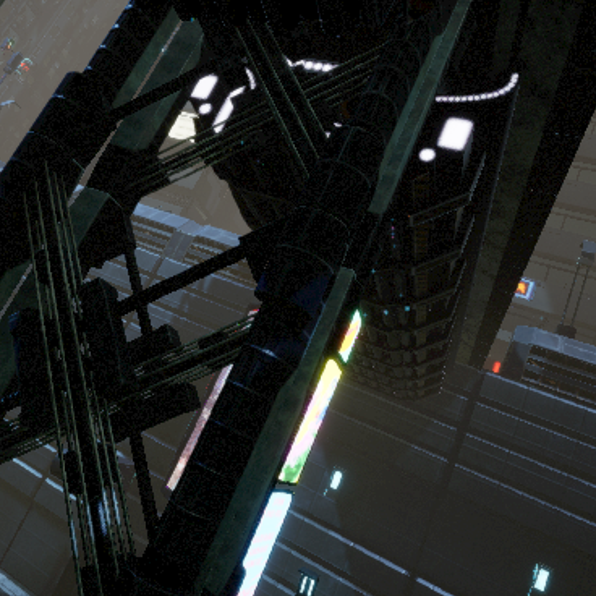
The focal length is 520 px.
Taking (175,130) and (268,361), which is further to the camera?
(175,130)

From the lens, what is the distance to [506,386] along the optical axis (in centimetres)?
1562

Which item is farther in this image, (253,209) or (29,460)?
(29,460)

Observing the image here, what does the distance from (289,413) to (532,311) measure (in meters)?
24.9

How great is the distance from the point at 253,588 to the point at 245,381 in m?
2.75

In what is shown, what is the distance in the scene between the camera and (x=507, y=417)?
15324 millimetres

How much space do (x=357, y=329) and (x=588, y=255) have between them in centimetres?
1742

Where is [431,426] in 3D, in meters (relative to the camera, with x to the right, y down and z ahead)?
(3.87, 3.74, 15.64)

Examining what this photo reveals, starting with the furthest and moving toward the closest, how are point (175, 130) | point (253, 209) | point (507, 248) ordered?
point (175, 130), point (507, 248), point (253, 209)

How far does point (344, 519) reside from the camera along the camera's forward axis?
15.4 m

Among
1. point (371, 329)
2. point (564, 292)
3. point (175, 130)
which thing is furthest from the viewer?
point (175, 130)

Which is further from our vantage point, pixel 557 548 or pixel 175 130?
pixel 175 130

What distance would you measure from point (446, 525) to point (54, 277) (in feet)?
46.3

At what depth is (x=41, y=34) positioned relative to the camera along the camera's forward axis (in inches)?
1964

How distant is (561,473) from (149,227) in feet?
54.3

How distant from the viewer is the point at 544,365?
53.2 feet

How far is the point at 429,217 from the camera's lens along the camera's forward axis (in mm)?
5606

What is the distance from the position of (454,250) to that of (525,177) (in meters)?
1.57

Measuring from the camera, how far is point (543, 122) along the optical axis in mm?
6070

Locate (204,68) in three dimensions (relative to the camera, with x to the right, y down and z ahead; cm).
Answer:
(-79, -193, 423)

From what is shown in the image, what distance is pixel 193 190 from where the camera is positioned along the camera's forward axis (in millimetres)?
35432

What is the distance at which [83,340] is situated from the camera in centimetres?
357

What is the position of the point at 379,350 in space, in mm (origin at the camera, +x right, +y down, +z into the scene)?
(1707, 1093, 11227)
